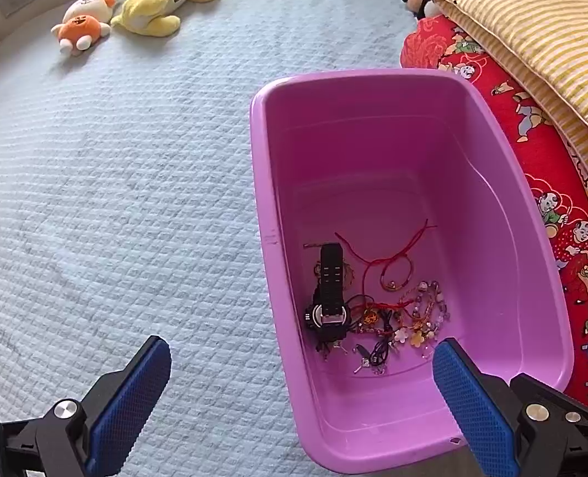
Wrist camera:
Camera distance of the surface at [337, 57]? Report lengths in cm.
56.8

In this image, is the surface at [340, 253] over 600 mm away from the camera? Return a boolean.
False

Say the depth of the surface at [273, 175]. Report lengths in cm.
28.2

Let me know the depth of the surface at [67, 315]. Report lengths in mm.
412

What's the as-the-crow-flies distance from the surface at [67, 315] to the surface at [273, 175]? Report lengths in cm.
38.3

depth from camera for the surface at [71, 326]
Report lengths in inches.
16.0

